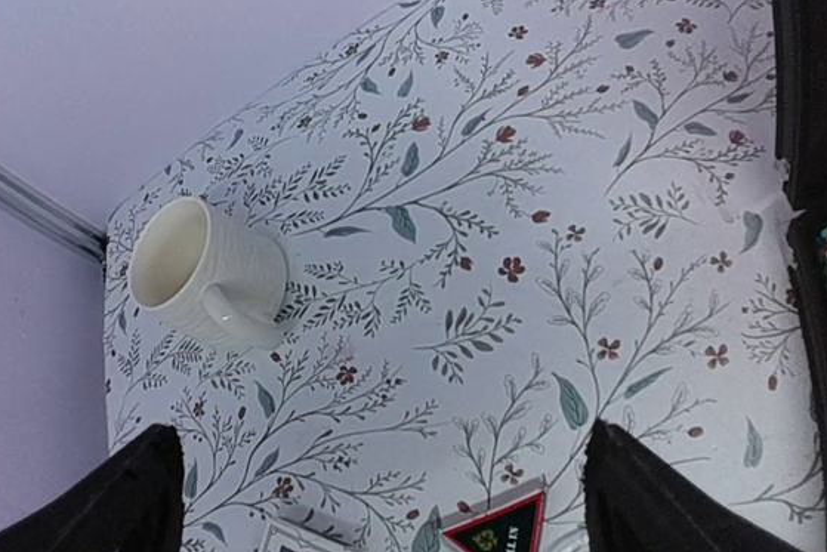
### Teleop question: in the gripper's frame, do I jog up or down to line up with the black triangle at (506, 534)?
down

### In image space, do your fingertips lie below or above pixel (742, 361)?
below

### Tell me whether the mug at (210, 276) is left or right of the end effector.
left

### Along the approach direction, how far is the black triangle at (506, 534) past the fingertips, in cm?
6.3 cm

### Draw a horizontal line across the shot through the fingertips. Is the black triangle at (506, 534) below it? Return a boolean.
true

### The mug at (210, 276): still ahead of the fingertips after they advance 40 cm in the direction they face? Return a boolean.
false

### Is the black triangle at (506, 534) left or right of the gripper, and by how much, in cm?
right by 6.6 cm

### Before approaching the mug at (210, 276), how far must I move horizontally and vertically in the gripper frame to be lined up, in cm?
left by 11.3 cm, down by 9.2 cm

